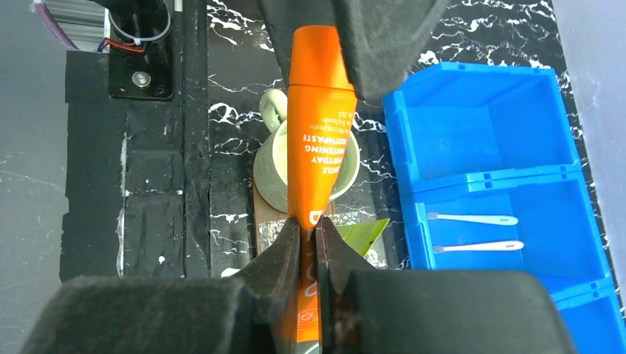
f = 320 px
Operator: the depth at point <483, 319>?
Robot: Point <483, 319> sits about 3.1 centimeters away.
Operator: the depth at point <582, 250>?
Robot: Point <582, 250> sits about 43.1 centimeters away.
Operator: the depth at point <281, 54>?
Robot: Point <281, 54> sits about 16.5 centimeters away.
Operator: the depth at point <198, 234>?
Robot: Point <198, 234> sits about 37.7 centimeters away.
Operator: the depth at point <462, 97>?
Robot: Point <462, 97> sits about 49.1 centimeters away.
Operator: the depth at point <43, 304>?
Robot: Point <43, 304> sits about 31.3 centimeters away.
